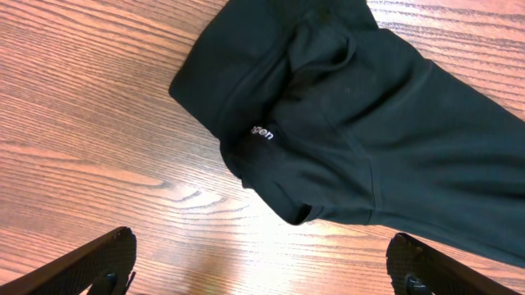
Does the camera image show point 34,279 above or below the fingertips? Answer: Below.
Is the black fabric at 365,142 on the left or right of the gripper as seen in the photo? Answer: right
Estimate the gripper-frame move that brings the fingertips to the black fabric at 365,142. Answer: Right 10.5 cm, down 4.3 cm and forward 17.8 cm.
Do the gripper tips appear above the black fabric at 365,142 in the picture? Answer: No.
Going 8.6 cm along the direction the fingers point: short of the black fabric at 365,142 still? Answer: Yes.
